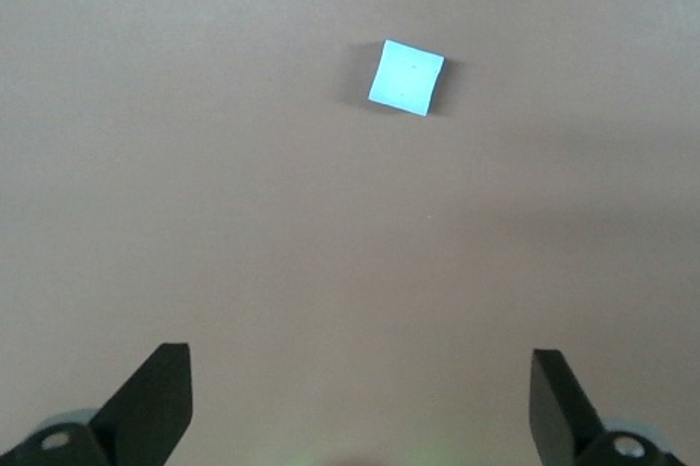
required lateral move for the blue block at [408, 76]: right
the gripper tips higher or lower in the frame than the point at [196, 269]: lower
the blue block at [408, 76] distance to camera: 56.2 cm
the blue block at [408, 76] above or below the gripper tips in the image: above
